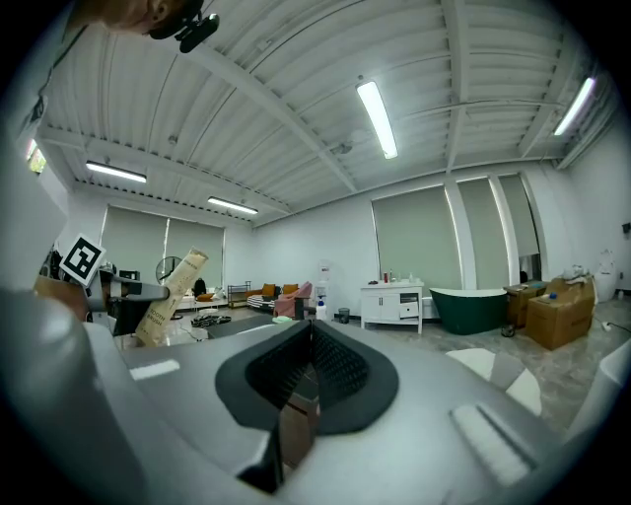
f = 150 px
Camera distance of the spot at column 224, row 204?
Around 2.69 m.

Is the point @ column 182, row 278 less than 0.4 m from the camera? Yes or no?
Yes.

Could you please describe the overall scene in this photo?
The photo shows a wide, fisheye view of a large white room with a ribbed ceiling, bright strip lights and windows covered by pale blinds. A gripper with dark, textured fingers fills the foreground. Further back there are a white cabinet, a dark green bathtub, cardboard boxes and some seating.

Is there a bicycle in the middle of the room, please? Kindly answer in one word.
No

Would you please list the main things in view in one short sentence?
In view are a gripper, a black-and-white square marker, a white cabinet, a green bathtub, cardboard boxes, window blinds and ceiling lights.

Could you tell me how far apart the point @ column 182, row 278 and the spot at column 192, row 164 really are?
Around 2.76 m.

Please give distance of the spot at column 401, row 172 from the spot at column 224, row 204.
Around 3.50 m.

